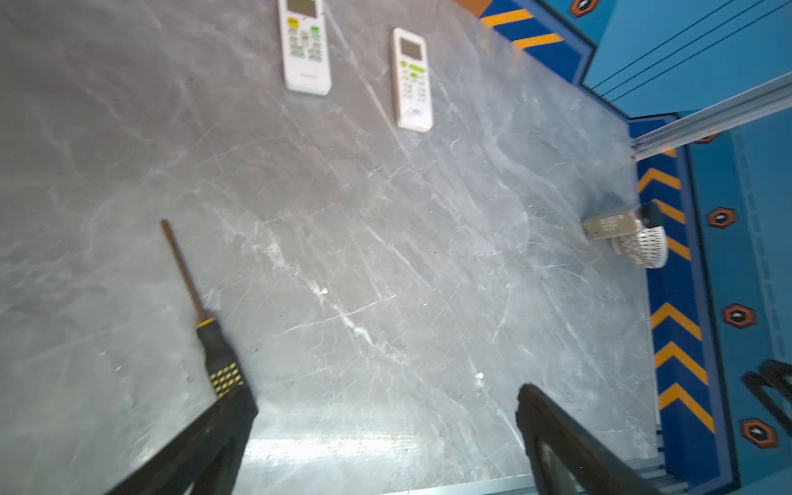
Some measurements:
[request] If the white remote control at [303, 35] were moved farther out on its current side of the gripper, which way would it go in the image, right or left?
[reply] Left
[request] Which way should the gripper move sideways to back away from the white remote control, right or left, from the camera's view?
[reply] Right
